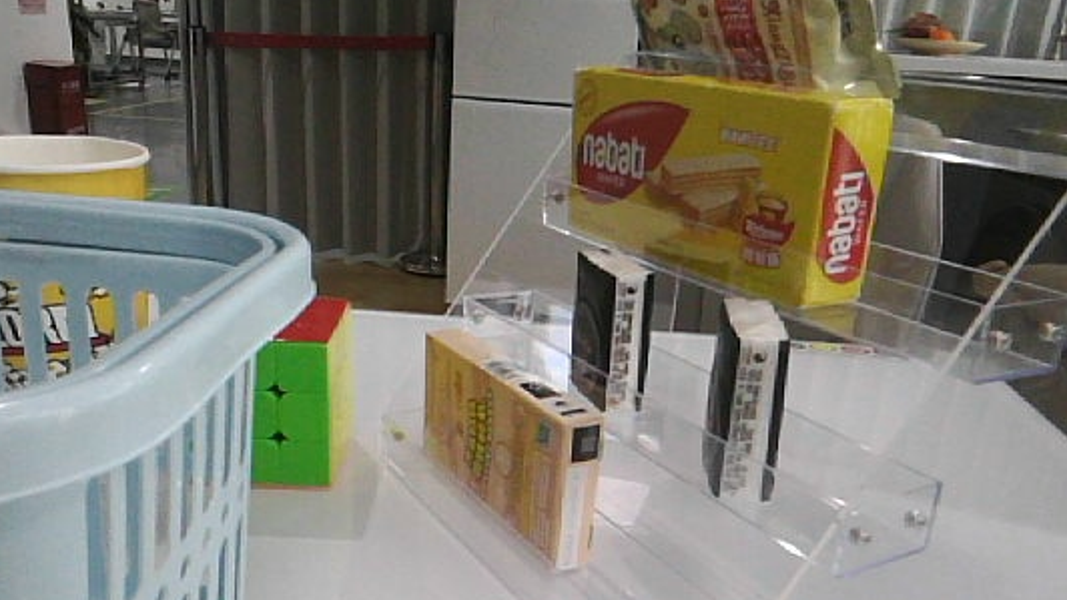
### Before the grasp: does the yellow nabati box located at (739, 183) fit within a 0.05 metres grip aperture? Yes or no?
No.

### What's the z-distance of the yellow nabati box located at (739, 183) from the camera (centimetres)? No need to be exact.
Approximately 46 centimetres.

